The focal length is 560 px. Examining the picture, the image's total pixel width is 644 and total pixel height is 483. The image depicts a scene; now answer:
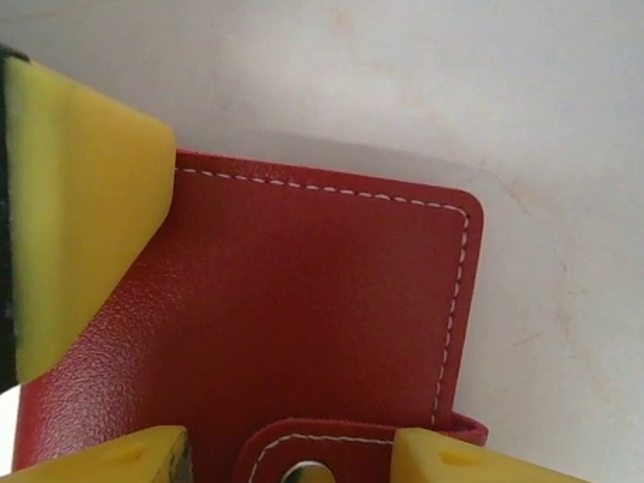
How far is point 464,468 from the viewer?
0.077m

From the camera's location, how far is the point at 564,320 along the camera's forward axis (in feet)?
0.355

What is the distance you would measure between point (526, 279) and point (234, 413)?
0.060 metres

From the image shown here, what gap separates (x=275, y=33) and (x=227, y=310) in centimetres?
5.2

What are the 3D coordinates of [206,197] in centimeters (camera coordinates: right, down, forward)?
(-1.9, -0.7, 9.1)

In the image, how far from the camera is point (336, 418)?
0.094m

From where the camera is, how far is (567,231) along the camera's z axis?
107 mm

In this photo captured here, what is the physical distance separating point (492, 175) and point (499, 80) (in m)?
0.017

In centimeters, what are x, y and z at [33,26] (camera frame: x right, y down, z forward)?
(-5.4, -4.1, 10.1)

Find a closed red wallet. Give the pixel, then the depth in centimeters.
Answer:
[314,299], 9.3 centimeters

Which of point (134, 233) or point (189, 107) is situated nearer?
point (134, 233)

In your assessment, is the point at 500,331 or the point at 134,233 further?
the point at 500,331

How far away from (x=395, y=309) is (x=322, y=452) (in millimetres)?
27

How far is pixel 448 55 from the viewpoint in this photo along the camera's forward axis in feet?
0.341

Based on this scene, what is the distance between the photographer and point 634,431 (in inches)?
4.35

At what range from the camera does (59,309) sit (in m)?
0.060

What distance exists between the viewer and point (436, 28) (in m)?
0.104
